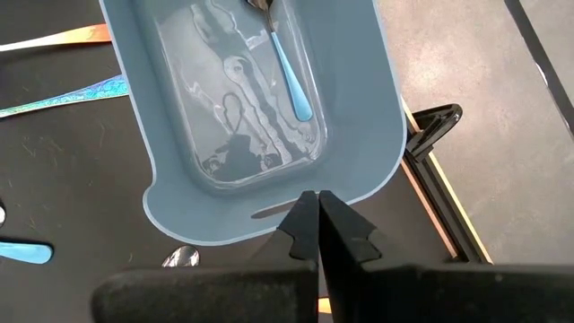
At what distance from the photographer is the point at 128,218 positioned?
0.287 meters

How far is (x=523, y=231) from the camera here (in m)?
1.475

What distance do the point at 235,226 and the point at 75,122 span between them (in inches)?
7.66

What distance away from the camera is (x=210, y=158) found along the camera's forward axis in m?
0.299

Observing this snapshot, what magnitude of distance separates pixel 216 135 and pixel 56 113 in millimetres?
150

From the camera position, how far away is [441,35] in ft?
4.479

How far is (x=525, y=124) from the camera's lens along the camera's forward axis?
57.31 inches

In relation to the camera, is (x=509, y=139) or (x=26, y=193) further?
(x=509, y=139)

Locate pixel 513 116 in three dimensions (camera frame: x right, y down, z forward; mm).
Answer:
(1138, -230, 1442)

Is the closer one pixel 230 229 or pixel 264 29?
pixel 230 229

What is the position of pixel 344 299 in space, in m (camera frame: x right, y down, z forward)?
(0.015, 0.034, 0.073)

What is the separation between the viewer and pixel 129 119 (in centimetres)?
28.5

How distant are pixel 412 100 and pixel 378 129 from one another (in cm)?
123.6

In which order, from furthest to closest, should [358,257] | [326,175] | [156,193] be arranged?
[326,175]
[156,193]
[358,257]

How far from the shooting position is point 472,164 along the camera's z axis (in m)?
1.414

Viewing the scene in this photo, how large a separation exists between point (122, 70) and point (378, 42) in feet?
0.625

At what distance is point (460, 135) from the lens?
1398 mm

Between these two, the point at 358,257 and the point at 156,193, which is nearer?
the point at 358,257

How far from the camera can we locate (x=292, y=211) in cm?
8.6

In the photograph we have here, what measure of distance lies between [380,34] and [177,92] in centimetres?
19.7

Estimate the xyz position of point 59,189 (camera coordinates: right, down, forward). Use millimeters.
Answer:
(-216, 26, 275)

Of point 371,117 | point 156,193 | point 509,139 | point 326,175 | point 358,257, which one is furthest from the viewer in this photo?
point 509,139

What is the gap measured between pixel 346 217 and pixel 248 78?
0.250 meters
